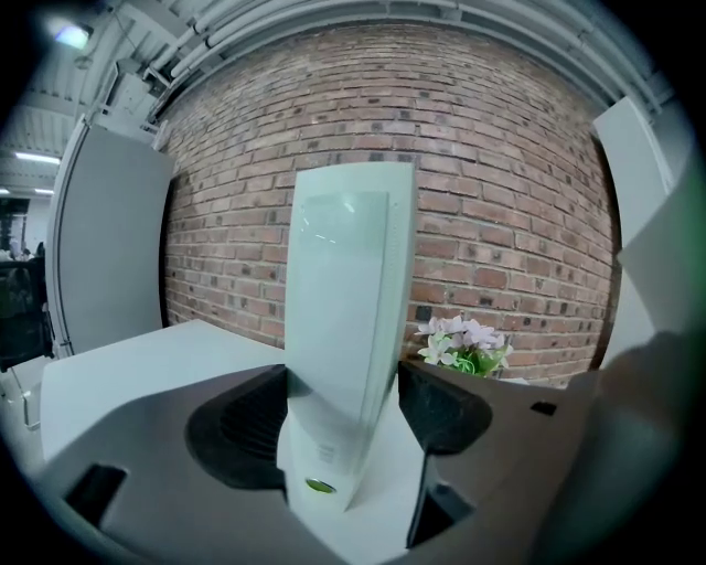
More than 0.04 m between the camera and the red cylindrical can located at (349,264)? can't see any red cylindrical can
Find the distance between the surface at (361,180) and the box located at (348,298). A rough figure will do. 0.05 m
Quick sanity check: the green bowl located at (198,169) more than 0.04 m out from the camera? green bowl not found
What's the camera's distance to the surface at (267,380)? A rough figure will do. 0.07 m
